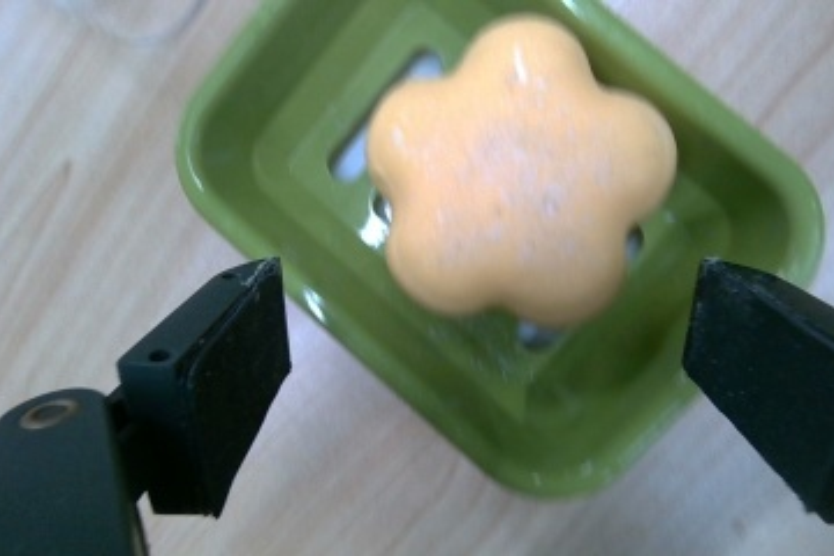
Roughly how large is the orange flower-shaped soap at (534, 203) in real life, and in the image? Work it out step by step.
True size ≈ 5.8 cm
Opposite edges: (402, 84), (620, 281)
Apparent size = √((620 - 402)² + (281 - 84)²) = 294 px
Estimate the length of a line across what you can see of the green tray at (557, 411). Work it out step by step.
True size ≈ 9.1 cm
Opposite edges: (352, 349), (634, 33)
Apparent size = √((634 - 352)² + (349 - 33)²) = 424 px
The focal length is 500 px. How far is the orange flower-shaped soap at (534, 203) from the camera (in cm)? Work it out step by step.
Distance = focal length · true size / apparent size = 500 · 5.8 / 294 = 9.9 cm
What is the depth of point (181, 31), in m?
0.15
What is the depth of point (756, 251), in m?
0.11
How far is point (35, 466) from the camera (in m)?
0.05
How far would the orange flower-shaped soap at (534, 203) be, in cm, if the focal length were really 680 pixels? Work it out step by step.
Distance = focal length · true size / apparent size = 680 · 5.8 / 294 = 13.4 cm
